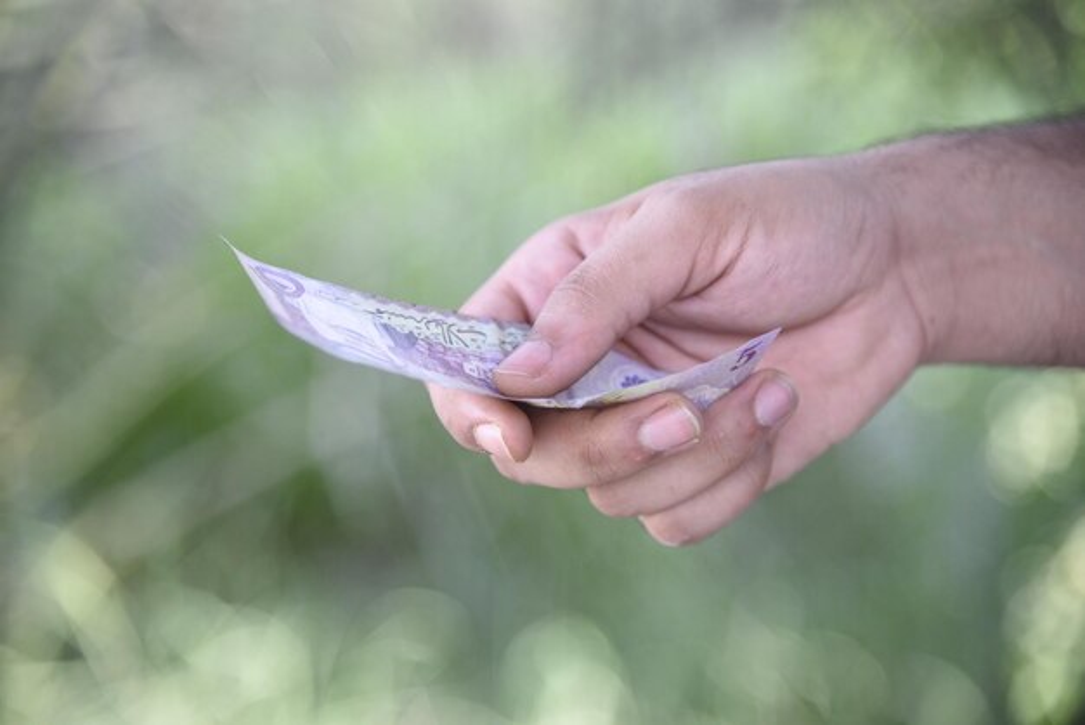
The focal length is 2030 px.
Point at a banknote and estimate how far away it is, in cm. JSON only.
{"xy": [468, 344], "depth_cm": 56.3}
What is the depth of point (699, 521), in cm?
65.2
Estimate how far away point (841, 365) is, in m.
0.671
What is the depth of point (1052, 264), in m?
0.681
